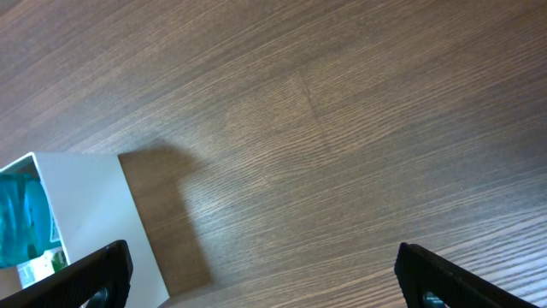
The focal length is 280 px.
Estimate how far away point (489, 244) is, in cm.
25.4
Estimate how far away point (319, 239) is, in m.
0.288
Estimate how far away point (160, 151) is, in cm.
33.3
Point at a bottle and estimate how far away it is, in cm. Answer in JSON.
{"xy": [29, 236], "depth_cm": 23.0}
